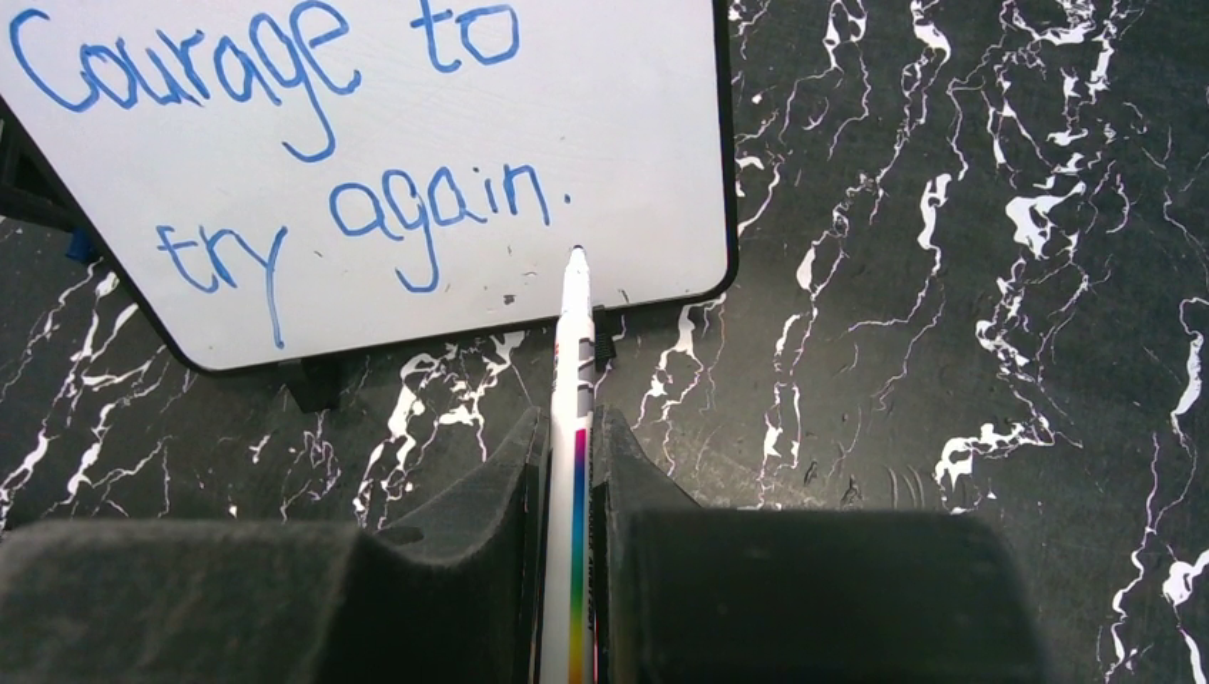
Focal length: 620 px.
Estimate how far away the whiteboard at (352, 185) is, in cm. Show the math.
Physical span ≈ 29.9 cm
Edge pixels: (57, 185), (733, 185)
Span in the image = 733 - 57 = 676 px
Distance from the camera = focal length * physical span / span in the image = 620 * 29.9 / 676 = 27.4 cm
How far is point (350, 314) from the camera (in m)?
0.31
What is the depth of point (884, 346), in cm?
32.7
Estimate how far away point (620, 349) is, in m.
0.34
